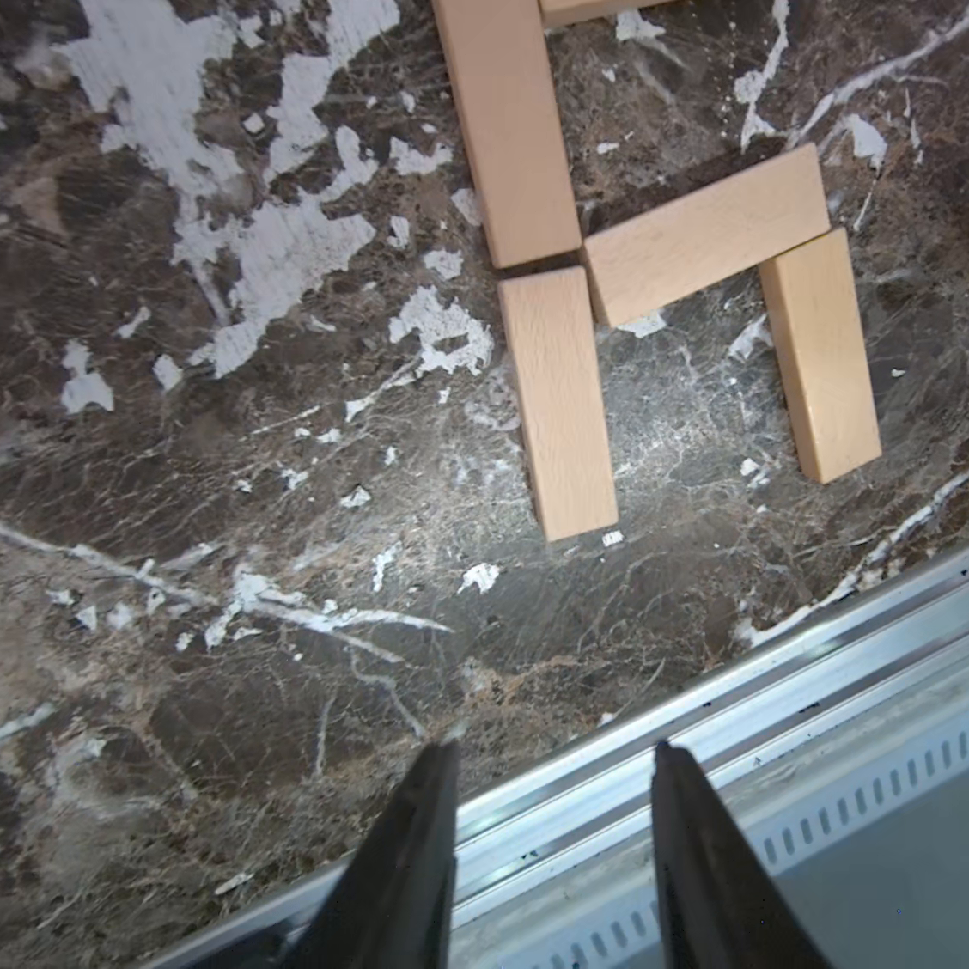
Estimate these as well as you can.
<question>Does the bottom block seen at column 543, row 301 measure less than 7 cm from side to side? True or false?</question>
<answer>true</answer>
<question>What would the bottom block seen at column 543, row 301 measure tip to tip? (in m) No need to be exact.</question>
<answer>0.09 m</answer>
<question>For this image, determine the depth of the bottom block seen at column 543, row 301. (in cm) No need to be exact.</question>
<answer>19 cm</answer>
